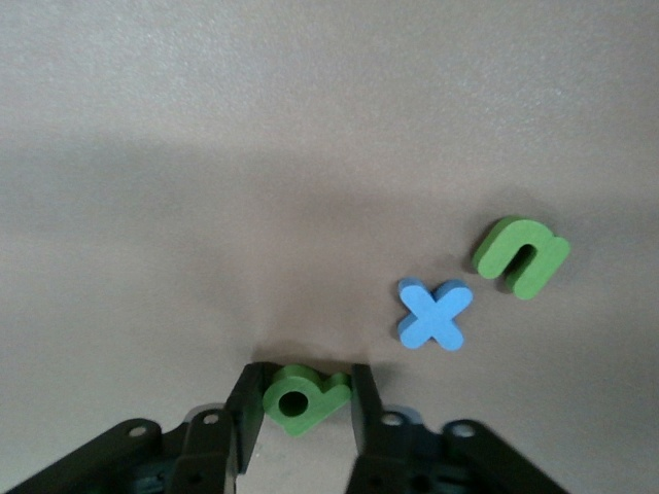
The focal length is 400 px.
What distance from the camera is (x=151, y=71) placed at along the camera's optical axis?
129 mm

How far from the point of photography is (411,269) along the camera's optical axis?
5.58 inches

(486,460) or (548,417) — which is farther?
(548,417)

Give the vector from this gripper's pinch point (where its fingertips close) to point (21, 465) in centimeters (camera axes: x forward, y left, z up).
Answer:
(1.5, 13.0, -3.4)

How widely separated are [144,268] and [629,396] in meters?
0.189

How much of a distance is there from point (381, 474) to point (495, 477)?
28mm

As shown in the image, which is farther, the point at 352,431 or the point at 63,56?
the point at 352,431

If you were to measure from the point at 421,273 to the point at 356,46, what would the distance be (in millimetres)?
78

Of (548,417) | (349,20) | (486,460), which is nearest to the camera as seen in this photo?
(486,460)

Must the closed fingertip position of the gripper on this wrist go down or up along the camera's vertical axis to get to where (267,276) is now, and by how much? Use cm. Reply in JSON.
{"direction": "up", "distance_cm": 5.3}

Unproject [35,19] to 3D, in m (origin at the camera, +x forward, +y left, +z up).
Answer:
(0.127, 0.095, 0.074)

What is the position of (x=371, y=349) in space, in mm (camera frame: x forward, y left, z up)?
(151, -15, -37)

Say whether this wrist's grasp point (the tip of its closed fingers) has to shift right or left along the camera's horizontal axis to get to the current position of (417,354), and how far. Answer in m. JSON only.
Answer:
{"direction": "right", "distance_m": 0.042}

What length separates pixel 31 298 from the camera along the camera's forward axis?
6.12 inches

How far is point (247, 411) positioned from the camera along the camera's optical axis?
0.132m

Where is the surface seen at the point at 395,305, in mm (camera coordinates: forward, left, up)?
(146, -23, -20)

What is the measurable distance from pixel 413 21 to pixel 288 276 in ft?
0.303

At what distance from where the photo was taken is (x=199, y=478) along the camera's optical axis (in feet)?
0.280

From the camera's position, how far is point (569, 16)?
117 mm

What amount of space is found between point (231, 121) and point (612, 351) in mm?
158

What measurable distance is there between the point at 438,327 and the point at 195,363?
95mm

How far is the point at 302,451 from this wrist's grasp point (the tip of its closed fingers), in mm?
22

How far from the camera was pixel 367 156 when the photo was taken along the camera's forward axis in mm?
132

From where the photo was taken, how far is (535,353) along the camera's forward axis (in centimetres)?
14.7

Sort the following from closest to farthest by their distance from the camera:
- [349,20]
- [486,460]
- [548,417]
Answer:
[486,460], [349,20], [548,417]

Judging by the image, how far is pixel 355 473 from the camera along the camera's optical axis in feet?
0.285

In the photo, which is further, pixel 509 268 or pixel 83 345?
pixel 83 345
